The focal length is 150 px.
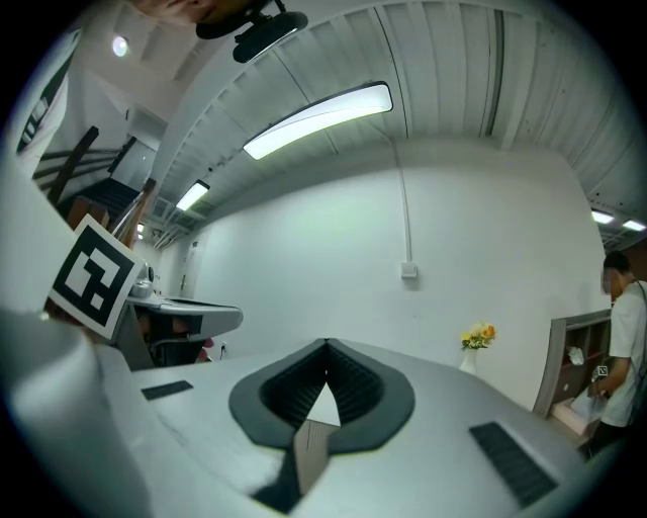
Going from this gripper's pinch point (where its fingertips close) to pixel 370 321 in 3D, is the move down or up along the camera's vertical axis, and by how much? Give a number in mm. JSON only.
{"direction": "down", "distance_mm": 310}

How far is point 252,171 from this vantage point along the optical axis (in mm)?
1507

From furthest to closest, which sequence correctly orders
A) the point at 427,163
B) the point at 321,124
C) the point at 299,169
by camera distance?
the point at 299,169
the point at 427,163
the point at 321,124

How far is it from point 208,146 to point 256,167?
55.8 cm

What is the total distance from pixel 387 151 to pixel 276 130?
89.6 centimetres

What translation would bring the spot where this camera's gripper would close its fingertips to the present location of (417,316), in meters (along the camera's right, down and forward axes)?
(0.508, 0.261, 0.644)

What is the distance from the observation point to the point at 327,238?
1110 millimetres

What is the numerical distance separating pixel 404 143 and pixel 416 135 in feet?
0.527

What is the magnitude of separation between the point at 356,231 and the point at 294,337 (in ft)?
2.863

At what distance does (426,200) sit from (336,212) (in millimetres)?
644

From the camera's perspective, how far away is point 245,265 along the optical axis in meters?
1.431

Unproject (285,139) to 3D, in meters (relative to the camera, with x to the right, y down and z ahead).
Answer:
(-0.288, -0.840, 0.881)

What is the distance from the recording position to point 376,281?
89.3cm

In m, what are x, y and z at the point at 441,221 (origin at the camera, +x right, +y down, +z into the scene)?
(0.711, -0.241, 0.806)

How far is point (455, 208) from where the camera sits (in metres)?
0.779

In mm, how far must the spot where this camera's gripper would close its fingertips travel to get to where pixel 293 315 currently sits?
1051

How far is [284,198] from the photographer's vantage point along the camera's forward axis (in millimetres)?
1426

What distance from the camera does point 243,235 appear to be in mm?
1574

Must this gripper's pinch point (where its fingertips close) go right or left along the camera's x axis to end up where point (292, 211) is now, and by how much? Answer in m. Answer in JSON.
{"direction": "left", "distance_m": 0.303}

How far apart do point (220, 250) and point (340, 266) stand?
1.612 m

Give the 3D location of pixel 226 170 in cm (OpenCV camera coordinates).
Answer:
(-116.5, -104.1, 144.2)

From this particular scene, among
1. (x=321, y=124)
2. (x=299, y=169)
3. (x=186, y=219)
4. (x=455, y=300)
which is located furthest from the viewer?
(x=186, y=219)

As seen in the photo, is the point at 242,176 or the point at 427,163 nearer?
the point at 427,163

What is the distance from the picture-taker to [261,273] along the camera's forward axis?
4.285 feet

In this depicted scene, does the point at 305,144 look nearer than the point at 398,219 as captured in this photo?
No

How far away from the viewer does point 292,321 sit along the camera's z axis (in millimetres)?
1059

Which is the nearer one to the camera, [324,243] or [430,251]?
[430,251]
